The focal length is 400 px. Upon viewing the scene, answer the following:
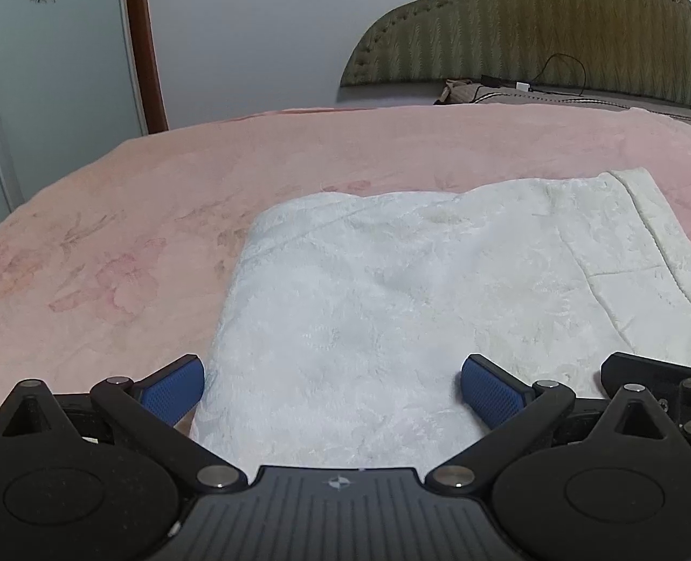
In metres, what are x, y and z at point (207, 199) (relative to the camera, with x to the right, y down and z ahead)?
(-0.132, -0.077, 0.366)

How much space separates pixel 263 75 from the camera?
4.502 ft

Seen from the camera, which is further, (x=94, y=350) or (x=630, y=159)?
(x=630, y=159)

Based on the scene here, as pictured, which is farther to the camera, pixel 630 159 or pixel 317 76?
pixel 317 76

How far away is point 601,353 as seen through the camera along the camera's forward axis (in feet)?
0.517

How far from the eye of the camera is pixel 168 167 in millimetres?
469

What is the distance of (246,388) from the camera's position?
14.9 centimetres

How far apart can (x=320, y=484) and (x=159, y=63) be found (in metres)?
1.719

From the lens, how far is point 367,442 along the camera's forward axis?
0.430 feet

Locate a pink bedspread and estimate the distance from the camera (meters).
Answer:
(98, 238), 0.314 meters

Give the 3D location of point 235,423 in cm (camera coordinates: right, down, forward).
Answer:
(-4.0, 5.2, 13.7)

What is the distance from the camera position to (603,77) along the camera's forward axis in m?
1.242

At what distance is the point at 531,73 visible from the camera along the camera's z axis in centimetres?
127.2

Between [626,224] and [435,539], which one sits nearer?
[435,539]

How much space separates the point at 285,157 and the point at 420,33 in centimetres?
111.4

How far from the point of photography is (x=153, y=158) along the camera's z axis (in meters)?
0.521

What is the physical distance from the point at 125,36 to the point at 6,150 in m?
0.800

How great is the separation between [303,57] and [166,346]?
1.426m
